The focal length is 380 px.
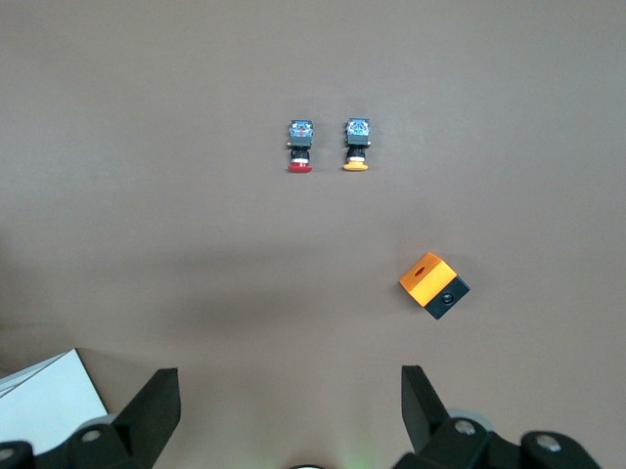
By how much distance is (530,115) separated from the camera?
608 mm

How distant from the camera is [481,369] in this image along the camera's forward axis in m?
0.674

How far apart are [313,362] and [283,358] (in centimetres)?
5.5

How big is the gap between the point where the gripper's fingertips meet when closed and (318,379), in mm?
552

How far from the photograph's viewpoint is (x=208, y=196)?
2.064 ft

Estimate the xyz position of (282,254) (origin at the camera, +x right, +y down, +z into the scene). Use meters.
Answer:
(-0.056, 0.031, 0.644)

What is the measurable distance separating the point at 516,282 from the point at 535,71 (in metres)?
0.347

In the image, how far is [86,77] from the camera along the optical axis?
1.970ft

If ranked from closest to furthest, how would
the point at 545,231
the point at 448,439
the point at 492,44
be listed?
the point at 448,439, the point at 492,44, the point at 545,231

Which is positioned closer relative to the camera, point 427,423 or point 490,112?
point 427,423

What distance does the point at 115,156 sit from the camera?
2.032 ft

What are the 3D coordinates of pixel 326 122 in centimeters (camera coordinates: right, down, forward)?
(1.7, -18.3, 61.0)

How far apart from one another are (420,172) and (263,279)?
0.319 meters

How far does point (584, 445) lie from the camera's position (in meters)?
0.694

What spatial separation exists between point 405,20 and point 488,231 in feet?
1.201

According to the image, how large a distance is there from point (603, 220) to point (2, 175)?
100.8 cm

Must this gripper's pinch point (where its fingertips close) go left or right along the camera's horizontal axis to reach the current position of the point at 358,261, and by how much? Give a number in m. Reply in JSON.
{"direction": "right", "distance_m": 0.084}

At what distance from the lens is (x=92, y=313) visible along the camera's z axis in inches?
25.95

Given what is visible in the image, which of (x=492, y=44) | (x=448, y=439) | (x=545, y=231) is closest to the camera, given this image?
(x=448, y=439)

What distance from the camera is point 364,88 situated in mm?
602

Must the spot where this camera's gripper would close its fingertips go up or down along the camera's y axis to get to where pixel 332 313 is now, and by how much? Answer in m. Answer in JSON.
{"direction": "down", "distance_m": 0.075}

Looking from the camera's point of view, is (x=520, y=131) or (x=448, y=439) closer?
(x=448, y=439)

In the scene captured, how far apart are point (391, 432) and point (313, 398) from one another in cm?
16.0

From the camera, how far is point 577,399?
2.233ft

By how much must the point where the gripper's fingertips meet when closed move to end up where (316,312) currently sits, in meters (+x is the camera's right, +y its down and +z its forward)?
(0.013, 0.073, 0.496)

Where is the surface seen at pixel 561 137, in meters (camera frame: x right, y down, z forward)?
(0.403, -0.162, 0.612)
